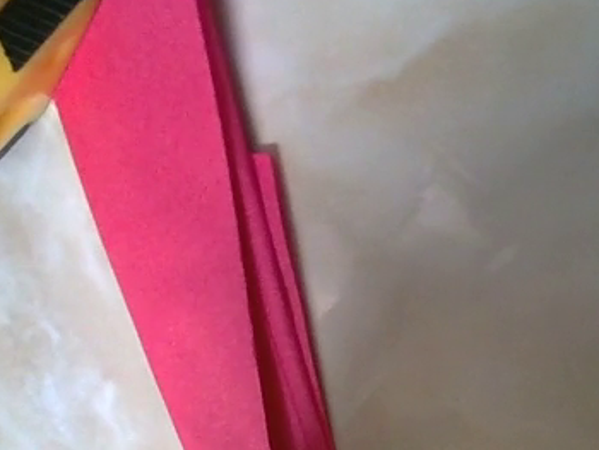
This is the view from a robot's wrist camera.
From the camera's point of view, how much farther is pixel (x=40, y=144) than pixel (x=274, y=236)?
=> Close to 3.9cm.
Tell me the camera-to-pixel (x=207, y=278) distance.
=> About 8.6cm.
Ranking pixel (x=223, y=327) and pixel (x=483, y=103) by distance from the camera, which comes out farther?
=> It's pixel (x=223, y=327).
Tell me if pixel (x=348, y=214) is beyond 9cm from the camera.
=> nope
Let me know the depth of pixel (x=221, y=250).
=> The camera is 8.2cm from pixel (x=221, y=250).
